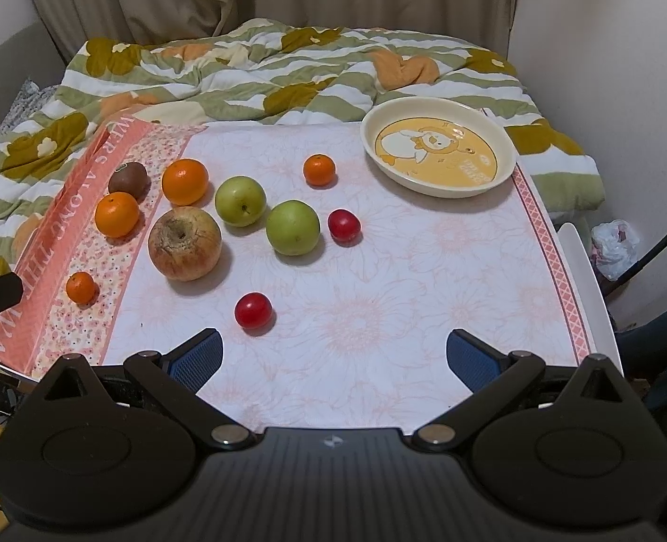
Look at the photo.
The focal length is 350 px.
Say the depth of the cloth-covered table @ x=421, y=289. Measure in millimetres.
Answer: About 325 mm from the camera.
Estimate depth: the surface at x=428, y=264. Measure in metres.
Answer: 0.340 m from the camera.
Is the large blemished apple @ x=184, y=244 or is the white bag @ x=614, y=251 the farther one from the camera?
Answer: The white bag, I'd say.
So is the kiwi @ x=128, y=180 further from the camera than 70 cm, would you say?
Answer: nope
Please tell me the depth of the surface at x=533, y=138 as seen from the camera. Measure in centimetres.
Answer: About 59.2 cm from the camera.
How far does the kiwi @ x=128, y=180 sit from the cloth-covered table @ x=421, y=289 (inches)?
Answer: Best guess: 14.7 in.
